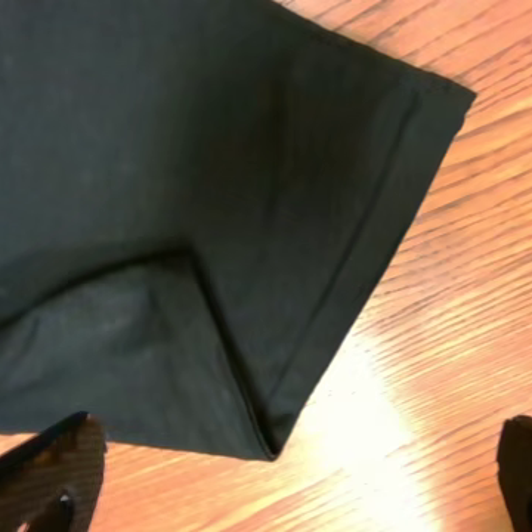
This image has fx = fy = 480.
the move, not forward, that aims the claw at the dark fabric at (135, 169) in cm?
Roughly 7.3 centimeters left and 2.2 centimeters up.
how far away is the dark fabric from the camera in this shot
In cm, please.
Roughly 21.0 centimeters.
